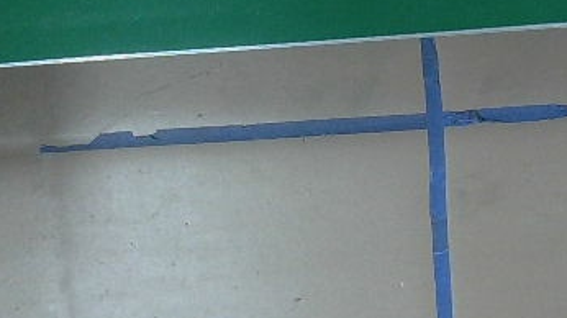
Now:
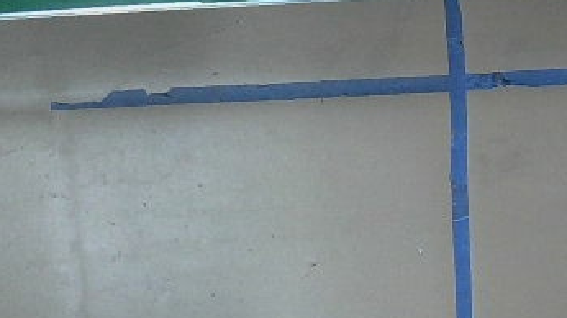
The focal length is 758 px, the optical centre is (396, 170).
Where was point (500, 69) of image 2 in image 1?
[476, 107]
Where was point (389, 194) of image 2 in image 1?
[371, 229]
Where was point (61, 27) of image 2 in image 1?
[49, 72]
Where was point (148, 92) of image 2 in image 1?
[135, 134]
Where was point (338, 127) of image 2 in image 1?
[320, 164]
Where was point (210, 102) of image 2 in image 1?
[195, 143]
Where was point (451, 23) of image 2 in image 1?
[427, 64]
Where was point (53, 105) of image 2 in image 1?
[41, 148]
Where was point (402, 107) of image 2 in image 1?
[382, 144]
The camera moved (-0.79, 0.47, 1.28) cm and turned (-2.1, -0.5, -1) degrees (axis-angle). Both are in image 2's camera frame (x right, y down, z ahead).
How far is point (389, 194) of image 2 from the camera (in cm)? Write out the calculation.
Same point in image 1: (371, 229)
Lens distortion: small
Without the rotation = (371, 229) rotated by (2.1, 0.5, 1) degrees = (377, 201)
Disparity in x = 377 - 389 = -12 px
Pixels from centre = 377 - 396 = -19 px
Depth = (focal length * move right - pixels from centre * move ahead) / disparity = (758 * (-0.79) - (-19) * 1.28) / (-12) = (-598.82 - (-24.32)) / (-12) = -574.5 / (-12) = 47.9 cm
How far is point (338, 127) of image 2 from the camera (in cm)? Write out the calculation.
Same point in image 1: (320, 164)
Lens distortion: small
Without the rotation = (320, 164) rotated by (2.1, 0.5, 1) degrees = (327, 135)
Disparity in x = 327 - 338 = -11 px
Pixels from centre = 327 - 396 = -69 px
Depth = (focal length * move right - pixels from centre * move ahead) / disparity = (758 * (-0.79) - (-69) * 1.28) / (-11) = (-598.82 - (-88.32)) / (-11) = -510.5 / (-11) = 46.4 cm
